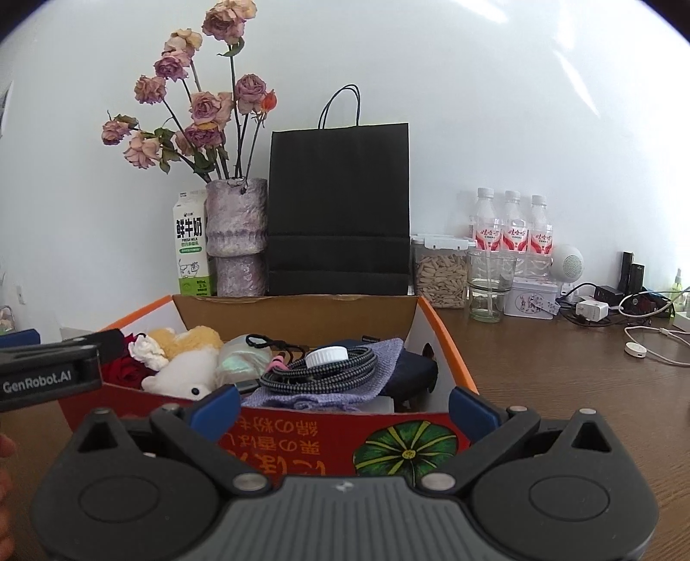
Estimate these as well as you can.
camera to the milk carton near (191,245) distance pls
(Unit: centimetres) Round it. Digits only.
60
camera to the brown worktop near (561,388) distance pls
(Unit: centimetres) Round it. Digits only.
29
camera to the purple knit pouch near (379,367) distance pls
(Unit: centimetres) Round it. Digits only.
23
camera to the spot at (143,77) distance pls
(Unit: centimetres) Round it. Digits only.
39
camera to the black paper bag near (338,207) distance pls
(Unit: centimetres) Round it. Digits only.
53
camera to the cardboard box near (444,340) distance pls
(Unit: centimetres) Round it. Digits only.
25
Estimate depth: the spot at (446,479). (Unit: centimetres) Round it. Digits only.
6
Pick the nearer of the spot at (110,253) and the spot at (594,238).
spot at (594,238)
